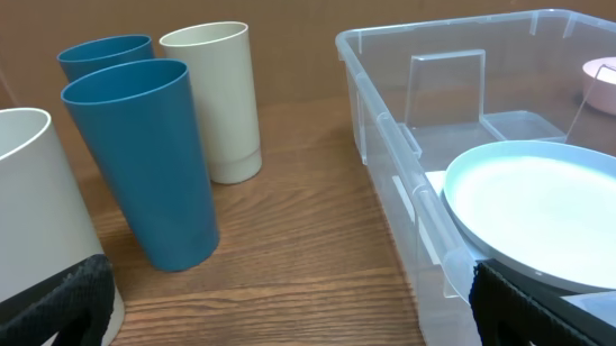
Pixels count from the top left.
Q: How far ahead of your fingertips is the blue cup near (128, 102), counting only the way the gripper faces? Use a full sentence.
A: Projected onto the approach axis, the distance from the fingertips to the blue cup near (128, 102) comes to 14.8 centimetres.
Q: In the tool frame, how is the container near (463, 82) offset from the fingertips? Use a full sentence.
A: The TCP reaches the container near (463, 82) after a tool-frame translation of 20.6 centimetres right, 5.6 centimetres down and 36.5 centimetres forward.
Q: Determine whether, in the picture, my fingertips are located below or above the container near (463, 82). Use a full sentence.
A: In the picture, the fingertips are below the container near (463, 82).
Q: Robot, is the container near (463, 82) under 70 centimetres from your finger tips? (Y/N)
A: Y
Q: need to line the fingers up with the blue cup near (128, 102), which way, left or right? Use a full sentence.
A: Measured against the claw, the blue cup near (128, 102) lies left.
